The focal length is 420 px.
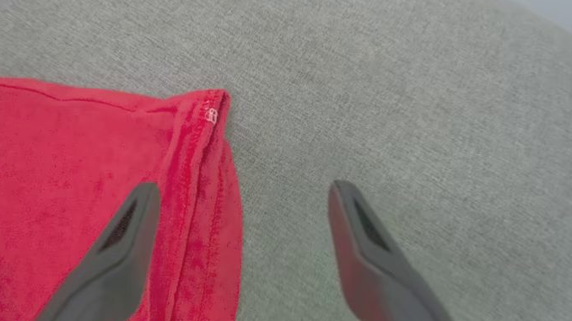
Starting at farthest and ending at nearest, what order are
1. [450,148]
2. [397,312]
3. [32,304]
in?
[450,148] > [32,304] > [397,312]

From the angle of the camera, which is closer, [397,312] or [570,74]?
[397,312]

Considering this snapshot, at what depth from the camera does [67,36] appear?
0.218 metres

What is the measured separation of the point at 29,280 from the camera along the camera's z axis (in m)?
0.184

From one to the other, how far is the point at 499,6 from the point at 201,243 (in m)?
0.244

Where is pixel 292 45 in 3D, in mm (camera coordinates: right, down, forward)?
(4, -67, 242)

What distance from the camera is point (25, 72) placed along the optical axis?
8.23 inches

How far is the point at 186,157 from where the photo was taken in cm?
20.4

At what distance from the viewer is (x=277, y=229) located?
0.690 ft

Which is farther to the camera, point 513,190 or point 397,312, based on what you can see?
point 513,190

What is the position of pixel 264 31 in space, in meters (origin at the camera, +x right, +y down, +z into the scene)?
(-0.013, -0.076, 0.242)

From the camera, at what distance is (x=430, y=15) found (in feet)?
0.886

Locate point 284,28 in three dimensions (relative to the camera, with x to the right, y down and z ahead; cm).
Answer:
(-0.1, -7.9, 24.5)

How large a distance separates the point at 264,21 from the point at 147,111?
0.090 metres

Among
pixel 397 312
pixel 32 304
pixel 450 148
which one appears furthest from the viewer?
pixel 450 148

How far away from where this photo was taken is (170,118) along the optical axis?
0.211 m

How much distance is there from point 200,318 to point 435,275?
0.378 feet

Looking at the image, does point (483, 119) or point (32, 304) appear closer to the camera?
point (32, 304)

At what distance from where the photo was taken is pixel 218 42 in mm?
233

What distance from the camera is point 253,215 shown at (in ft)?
0.689

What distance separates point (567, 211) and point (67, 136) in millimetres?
268

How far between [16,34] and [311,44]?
0.561 feet

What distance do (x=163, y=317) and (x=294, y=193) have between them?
84mm
